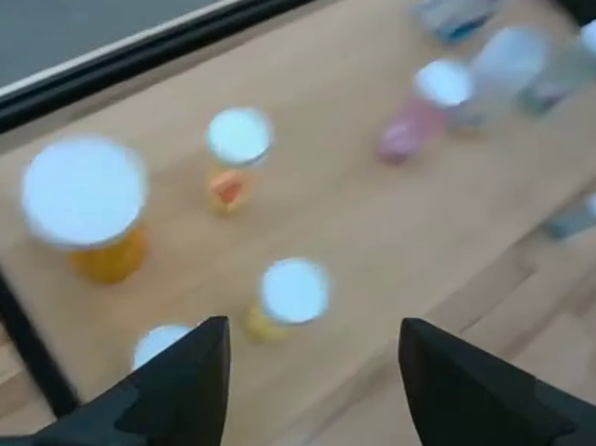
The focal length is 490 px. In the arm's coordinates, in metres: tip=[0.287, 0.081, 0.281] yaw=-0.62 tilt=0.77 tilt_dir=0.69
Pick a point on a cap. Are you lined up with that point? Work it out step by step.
Cap: at (84, 176)
Going straight down, the gripper lands at: (227, 396)
Error right in the image ≈ -0.068 m
Error up in the image ≈ 0.072 m
Image right, in the arm's axes = (cos(yaw), sin(yaw)) = (cos(-0.62), sin(-0.62)) = (0.814, -0.581)
Image up, in the arm's axes = (-sin(yaw), cos(yaw)) = (0.581, 0.814)
Move = error right × image right + error up × image up = -0.068 × (0.814, -0.581) + 0.072 × (0.581, 0.814) = (-0.014, 0.098) m
Target = tip + move = (0.287, 0.081) + (-0.014, 0.098) = (0.273, 0.179) m
Length of the move = √((-0.014)² + 0.098²) = 0.099 m
Lined up (within 0.02 m)? 0.099 ≥ 0.02, so no
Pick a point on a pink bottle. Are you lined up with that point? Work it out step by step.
Pink bottle: at (429, 112)
Going straight down, the gripper lands at: (227, 396)
Error right in the image ≈ 0.088 m
Error up in the image ≈ 0.133 m
Image right, in the arm's axes = (cos(yaw), sin(yaw)) = (cos(-0.62), sin(-0.62)) = (0.814, -0.581)
Image up, in the arm's axes = (-sin(yaw), cos(yaw)) = (0.581, 0.814)
Move = error right × image right + error up × image up = 0.088 × (0.814, -0.581) + 0.133 × (0.581, 0.814) = (0.149, 0.057) m
Target = tip + move = (0.287, 0.081) + (0.149, 0.057) = (0.436, 0.138) m
Length of the move = √(0.149² + 0.057²) = 0.160 m
Lined up (within 0.02 m)? 0.160 ≥ 0.02, so no
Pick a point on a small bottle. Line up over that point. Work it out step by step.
Small bottle: at (241, 129)
Going straight down, the gripper lands at: (227, 396)
Error right in the image ≈ -0.008 m, ignoring height (the point only appears right of the landing spot because of the viewpoint)
Error up in the image ≈ 0.102 m
Image right, in the arm's axes = (cos(yaw), sin(yaw)) = (cos(-0.62), sin(-0.62)) = (0.814, -0.581)
Image up, in the arm's axes = (-sin(yaw), cos(yaw)) = (0.581, 0.814)
Move = error right × image right + error up × image up = -0.008 × (0.814, -0.581) + 0.102 × (0.581, 0.814) = (0.053, 0.088) m
Target = tip + move = (0.287, 0.081) + (0.053, 0.088) = (0.340, 0.169) m
Length of the move = √(0.053² + 0.088²) = 0.103 m
Lined up already (within 0.02 m)? 0.103 ≥ 0.02, so no
